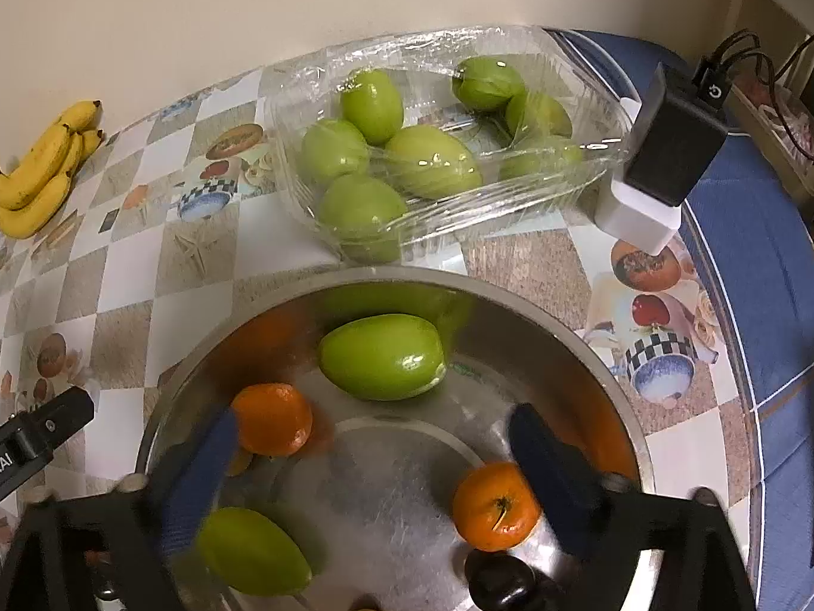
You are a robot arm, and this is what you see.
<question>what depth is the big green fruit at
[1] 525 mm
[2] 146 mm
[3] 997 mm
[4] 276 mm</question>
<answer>2</answer>
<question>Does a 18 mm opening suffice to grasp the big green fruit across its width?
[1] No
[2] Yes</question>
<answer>1</answer>
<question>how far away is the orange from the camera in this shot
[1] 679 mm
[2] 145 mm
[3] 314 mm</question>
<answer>2</answer>
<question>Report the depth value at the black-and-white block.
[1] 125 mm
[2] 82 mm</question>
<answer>1</answer>
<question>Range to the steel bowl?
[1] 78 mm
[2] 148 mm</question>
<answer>2</answer>
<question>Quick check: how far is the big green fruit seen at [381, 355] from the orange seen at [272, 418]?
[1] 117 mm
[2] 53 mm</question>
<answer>2</answer>
